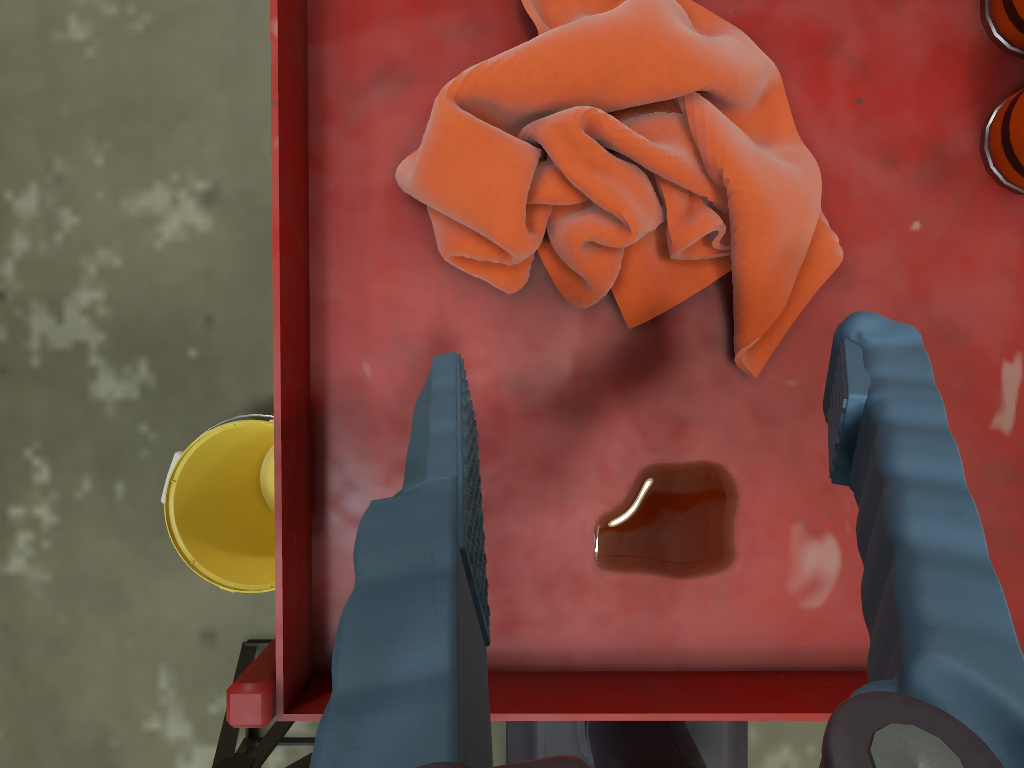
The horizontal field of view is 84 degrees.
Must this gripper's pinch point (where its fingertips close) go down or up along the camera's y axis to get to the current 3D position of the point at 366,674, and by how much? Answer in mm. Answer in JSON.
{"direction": "down", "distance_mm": 44}

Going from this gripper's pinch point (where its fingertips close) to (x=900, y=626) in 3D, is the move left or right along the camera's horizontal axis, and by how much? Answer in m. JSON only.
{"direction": "right", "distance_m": 0.079}

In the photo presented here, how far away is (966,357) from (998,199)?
0.10m

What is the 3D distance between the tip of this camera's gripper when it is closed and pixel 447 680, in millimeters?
122

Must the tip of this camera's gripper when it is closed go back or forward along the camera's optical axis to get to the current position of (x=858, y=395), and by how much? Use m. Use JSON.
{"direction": "back", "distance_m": 0.058}

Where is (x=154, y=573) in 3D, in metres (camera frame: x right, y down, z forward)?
(-0.741, 0.393, 1.174)

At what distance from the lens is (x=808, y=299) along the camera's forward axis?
355mm

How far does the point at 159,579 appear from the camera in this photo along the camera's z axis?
117.5 centimetres

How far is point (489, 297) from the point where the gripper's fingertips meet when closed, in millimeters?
169

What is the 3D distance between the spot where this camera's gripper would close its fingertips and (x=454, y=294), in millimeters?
172

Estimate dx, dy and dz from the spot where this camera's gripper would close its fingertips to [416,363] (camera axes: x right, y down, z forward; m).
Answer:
(-0.046, -0.017, 0.159)

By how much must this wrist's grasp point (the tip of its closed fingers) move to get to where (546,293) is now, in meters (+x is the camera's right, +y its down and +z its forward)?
(0.037, -0.061, 0.159)

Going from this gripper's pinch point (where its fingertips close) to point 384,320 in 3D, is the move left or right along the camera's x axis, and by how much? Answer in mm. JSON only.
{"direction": "left", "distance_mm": 67}

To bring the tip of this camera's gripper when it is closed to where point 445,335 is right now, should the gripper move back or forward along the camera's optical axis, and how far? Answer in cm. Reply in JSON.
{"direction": "forward", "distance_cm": 15.9}

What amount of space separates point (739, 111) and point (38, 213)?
4.589ft

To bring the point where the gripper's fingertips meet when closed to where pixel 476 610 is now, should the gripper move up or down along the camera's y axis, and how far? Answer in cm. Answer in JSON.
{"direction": "down", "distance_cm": 4.8}

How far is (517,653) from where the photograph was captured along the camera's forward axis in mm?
364

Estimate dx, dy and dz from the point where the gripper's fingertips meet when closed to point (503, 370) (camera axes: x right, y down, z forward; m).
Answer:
(0.009, -0.012, 0.159)

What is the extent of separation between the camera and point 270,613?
3.851 ft

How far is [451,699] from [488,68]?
30.3 centimetres
